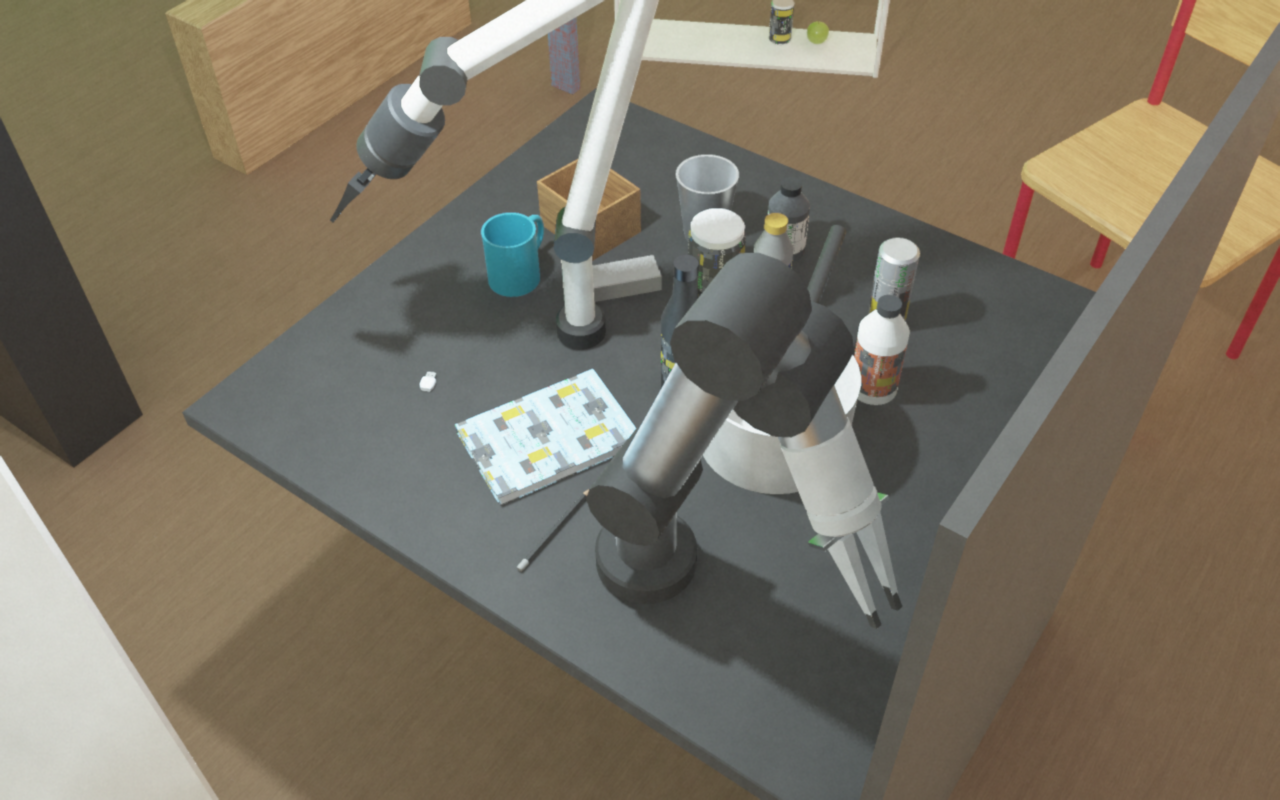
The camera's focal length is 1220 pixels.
The cup located at (705,180) — depth? A rough figure will do. Answer in a sentence.
The cup located at (705,180) appears at a camera distance of 182 centimetres.
depth of the book located at (545,436)
A rough figure will do. Answer in a sentence.
In this image, the depth of the book located at (545,436) is roughly 156 centimetres.
Distance from camera: which is greater, pixel (611,584) or the block located at (626,278)? Answer in a sentence.
Given pixel (611,584) and the block located at (626,278), the farther one from the lens is the block located at (626,278).
Which of pixel (751,473) and pixel (447,608) is the camera farther from? Answer in a sentence.
Comparing how far pixel (751,473) and pixel (447,608) are from the camera, the farther is pixel (447,608).
